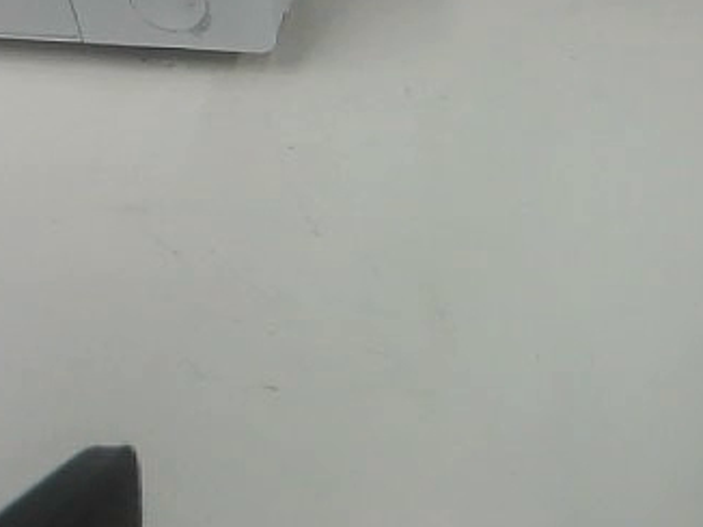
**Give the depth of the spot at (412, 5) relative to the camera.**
about 57.4 cm

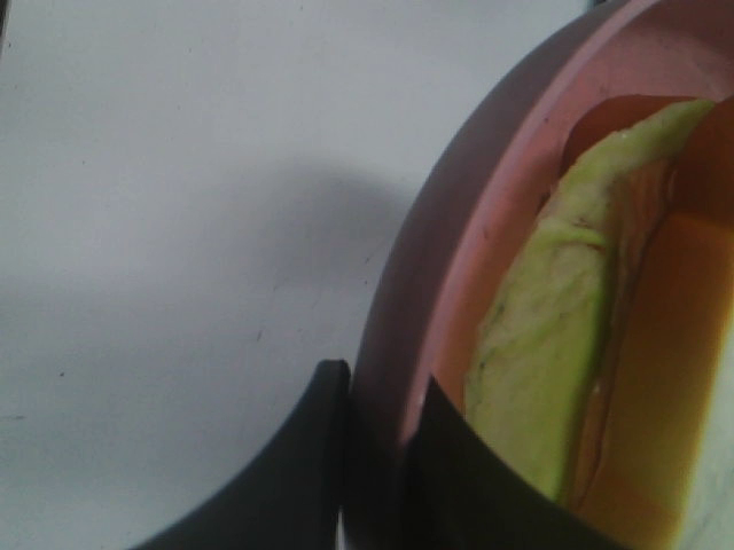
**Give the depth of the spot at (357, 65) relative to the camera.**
about 32.2 cm

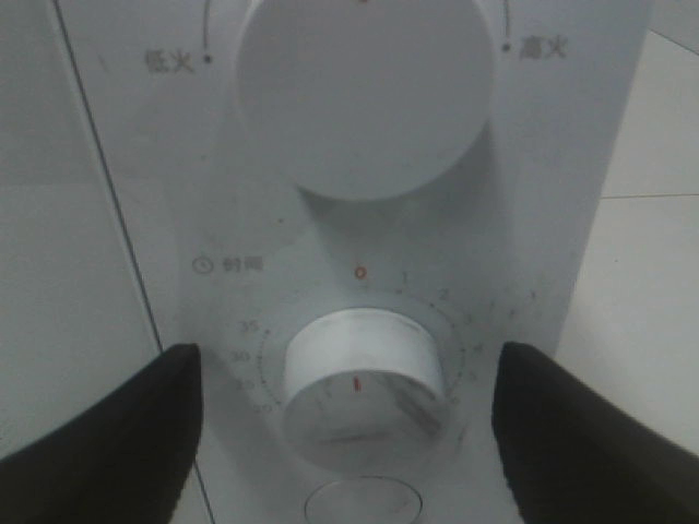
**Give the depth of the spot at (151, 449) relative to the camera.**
about 9.1 cm

